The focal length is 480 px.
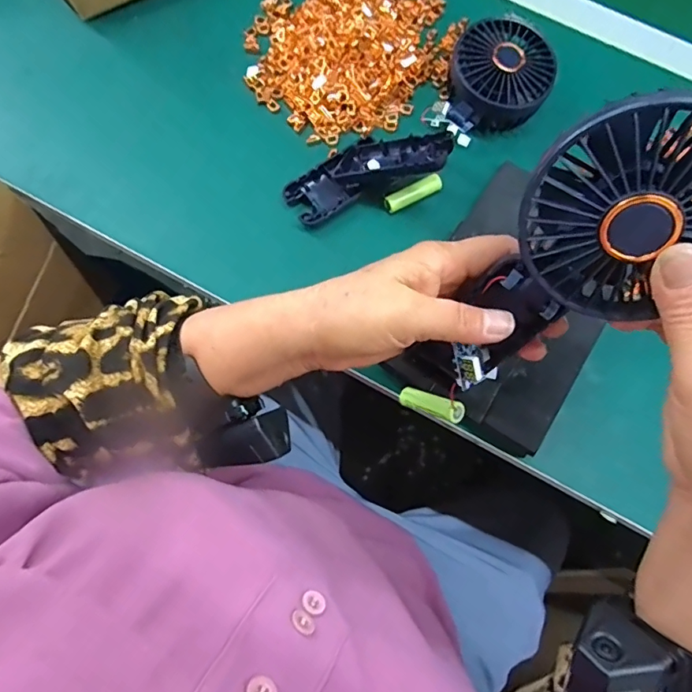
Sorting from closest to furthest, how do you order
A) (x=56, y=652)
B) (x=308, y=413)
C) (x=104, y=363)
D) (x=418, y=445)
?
(x=56, y=652) → (x=104, y=363) → (x=308, y=413) → (x=418, y=445)

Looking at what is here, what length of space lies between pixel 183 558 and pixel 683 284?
0.777 ft

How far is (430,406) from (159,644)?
0.211 meters

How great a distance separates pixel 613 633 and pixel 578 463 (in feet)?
0.651

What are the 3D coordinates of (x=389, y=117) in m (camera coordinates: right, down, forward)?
(0.039, -0.205, 0.428)

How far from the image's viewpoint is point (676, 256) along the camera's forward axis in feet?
0.581

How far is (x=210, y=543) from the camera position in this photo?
0.229 meters

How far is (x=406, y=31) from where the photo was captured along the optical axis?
0.440 metres

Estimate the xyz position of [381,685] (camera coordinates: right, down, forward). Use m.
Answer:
(0.017, 0.156, 0.217)

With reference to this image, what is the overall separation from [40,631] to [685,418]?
246 millimetres

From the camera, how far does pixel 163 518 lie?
0.729 feet

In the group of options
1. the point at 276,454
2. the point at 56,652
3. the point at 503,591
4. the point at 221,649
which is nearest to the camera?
the point at 56,652

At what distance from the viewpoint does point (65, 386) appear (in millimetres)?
257

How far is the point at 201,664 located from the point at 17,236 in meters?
0.391

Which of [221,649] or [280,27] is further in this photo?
[280,27]

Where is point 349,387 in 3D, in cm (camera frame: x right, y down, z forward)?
(0.8, 9.5, 108.8)

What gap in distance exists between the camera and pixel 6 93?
44.3 cm

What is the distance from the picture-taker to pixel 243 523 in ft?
0.837

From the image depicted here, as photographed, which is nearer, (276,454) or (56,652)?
(56,652)

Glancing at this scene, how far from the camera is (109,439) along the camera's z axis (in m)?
0.271

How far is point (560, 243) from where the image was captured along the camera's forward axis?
200 millimetres

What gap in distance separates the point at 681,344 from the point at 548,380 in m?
0.173

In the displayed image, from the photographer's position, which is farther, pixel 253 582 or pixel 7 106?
pixel 7 106
